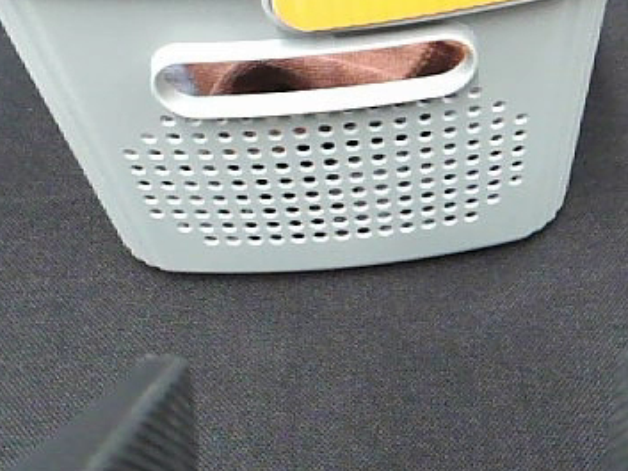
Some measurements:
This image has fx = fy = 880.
Input: distance from camera to the spot at (388, 151)? [mm] Roughly is fine. Leave out the unit.
Output: 369
Input: What's the depth to the grey perforated basket @ (351, 175)? [mm] Roughly is fine. Leave out the unit.
Output: 381
Input: Give me the depth of the spot at (121, 287). [mm] Roughly is fine. Leave out the unit.
Output: 456
